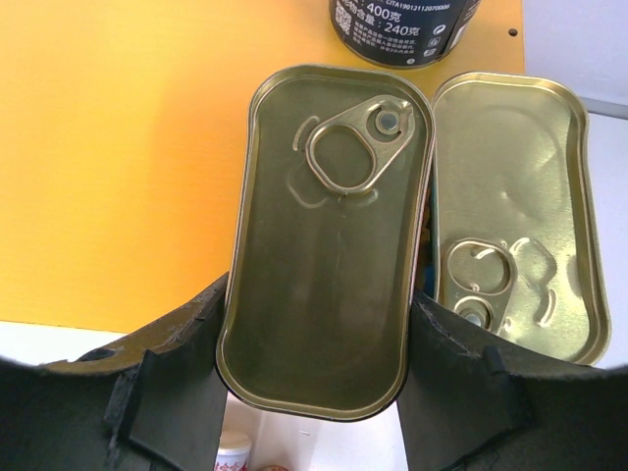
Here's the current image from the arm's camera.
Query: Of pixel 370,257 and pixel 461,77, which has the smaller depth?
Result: pixel 370,257
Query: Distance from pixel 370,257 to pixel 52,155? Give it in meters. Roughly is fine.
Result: 0.16
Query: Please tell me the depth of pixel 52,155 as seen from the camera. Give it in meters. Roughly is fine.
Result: 0.18
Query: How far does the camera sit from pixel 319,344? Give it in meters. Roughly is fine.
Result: 0.11
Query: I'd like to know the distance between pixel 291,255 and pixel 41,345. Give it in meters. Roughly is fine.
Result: 0.52
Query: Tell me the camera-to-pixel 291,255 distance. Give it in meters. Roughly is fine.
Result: 0.11
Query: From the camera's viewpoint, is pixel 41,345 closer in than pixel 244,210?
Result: no
